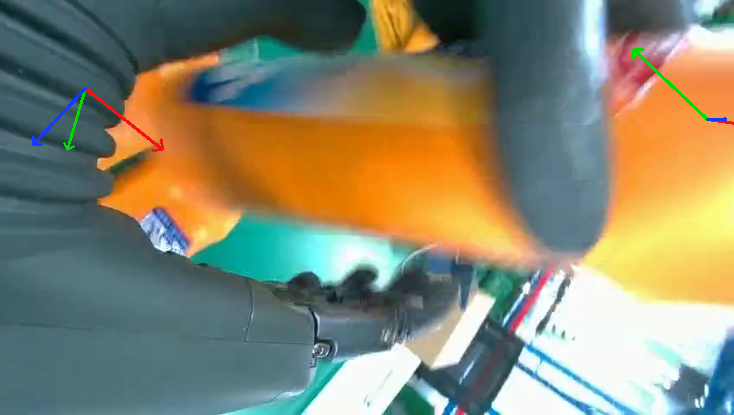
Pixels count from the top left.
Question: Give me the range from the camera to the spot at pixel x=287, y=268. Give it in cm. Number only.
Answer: 49.2

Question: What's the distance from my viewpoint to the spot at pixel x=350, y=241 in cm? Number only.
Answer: 58.3

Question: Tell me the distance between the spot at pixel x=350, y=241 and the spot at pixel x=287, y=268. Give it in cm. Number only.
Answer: 12.4

